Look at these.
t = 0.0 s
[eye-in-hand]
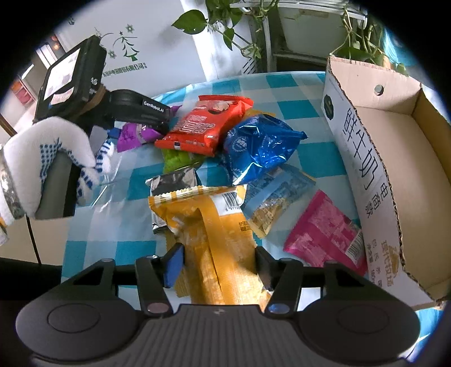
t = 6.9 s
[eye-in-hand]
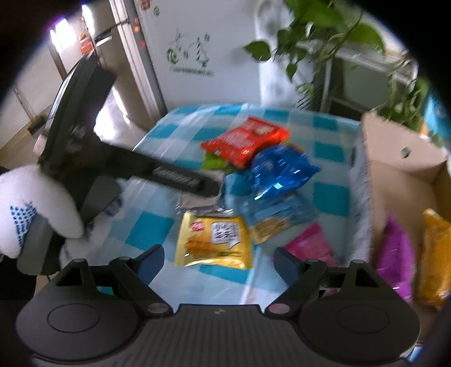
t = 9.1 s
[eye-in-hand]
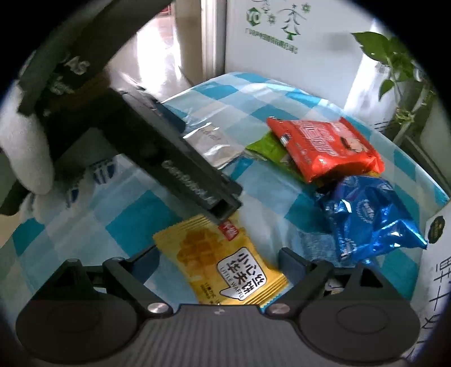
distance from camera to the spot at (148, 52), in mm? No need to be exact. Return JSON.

{"value_mm": 1411}

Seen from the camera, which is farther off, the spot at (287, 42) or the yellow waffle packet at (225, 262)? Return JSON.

{"value": "spot at (287, 42)"}

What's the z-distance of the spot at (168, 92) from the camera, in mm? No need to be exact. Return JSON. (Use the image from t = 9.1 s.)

{"value_mm": 877}

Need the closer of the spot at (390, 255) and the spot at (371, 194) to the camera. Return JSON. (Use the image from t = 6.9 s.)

{"value": "spot at (390, 255)"}

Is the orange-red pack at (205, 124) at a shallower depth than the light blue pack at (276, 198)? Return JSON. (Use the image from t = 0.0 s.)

{"value": false}

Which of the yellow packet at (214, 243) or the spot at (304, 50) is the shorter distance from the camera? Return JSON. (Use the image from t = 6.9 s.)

{"value": "yellow packet at (214, 243)"}

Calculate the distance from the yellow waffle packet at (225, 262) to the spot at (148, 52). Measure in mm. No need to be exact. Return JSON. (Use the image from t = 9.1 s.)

{"value_mm": 1887}

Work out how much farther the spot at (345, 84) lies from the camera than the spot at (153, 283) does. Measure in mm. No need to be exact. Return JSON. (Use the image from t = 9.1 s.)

{"value_mm": 137}

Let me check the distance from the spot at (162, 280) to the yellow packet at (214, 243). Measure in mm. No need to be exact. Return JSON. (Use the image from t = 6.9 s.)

{"value_mm": 75}

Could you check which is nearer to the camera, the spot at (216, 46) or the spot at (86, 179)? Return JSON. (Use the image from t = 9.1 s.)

{"value": "spot at (86, 179)"}

